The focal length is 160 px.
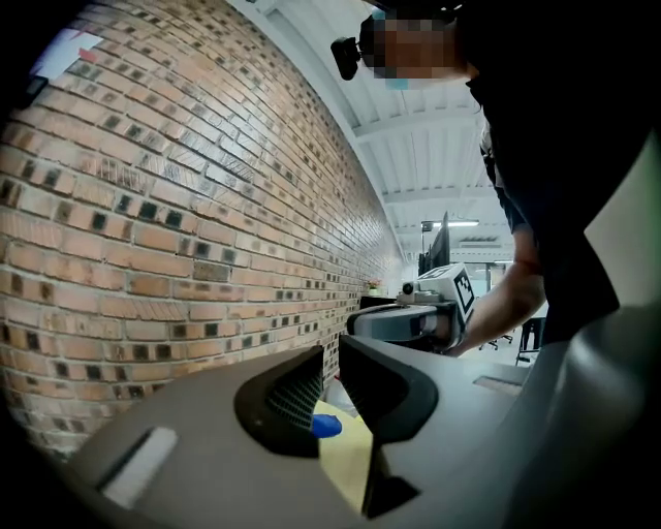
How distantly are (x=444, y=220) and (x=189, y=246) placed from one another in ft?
4.751

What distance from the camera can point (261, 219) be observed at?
575mm

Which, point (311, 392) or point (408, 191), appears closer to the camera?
point (311, 392)

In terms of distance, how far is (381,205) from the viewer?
8.141 feet

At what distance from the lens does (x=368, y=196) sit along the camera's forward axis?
71.36 inches

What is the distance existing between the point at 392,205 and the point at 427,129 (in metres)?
1.793

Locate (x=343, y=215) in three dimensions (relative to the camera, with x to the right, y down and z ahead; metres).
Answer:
(0.102, -0.369, 1.205)

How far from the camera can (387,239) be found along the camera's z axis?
116.24 inches

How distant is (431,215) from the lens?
11.180 feet

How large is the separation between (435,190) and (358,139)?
2.103 metres

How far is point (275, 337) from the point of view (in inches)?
25.08

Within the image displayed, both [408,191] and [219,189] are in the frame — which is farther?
[408,191]

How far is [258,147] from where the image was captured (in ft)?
1.708

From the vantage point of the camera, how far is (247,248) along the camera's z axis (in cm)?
52.7

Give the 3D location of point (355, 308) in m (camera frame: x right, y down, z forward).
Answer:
(0.256, 0.473, 1.532)

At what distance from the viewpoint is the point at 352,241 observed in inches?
54.68

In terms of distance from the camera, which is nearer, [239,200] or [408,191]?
[239,200]

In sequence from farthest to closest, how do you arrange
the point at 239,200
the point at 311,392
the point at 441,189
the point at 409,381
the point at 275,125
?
the point at 441,189 → the point at 275,125 → the point at 239,200 → the point at 311,392 → the point at 409,381

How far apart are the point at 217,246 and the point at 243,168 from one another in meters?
0.300

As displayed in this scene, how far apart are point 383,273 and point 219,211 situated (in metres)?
2.623

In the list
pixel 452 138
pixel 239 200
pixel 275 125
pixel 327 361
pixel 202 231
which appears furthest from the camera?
pixel 452 138

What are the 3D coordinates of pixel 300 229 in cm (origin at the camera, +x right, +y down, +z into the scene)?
(-15.5, -16.3, 77.7)

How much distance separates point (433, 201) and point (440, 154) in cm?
128.4
